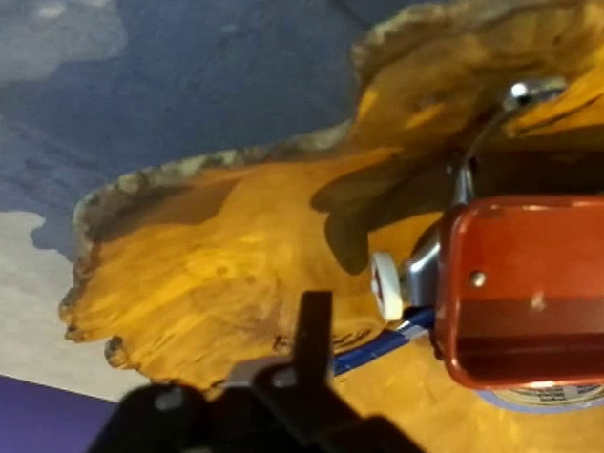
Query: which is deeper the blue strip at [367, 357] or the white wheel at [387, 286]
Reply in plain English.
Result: Of the two, the blue strip at [367, 357] and the white wheel at [387, 286], the farther is the blue strip.
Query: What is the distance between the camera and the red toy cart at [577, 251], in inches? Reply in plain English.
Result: The depth of the red toy cart at [577, 251] is 7.2 inches.
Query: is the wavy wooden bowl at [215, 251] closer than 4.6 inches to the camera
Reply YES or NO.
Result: NO
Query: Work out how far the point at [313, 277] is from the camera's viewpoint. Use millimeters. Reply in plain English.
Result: The point at [313, 277] sits 205 millimeters from the camera.
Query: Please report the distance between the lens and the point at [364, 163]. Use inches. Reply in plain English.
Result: Measured from the camera, the point at [364, 163] is 6.9 inches away.
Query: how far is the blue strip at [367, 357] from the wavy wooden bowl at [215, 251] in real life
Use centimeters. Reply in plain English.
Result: Going straight from the wavy wooden bowl at [215, 251] to the blue strip at [367, 357] covers 6.5 centimeters.
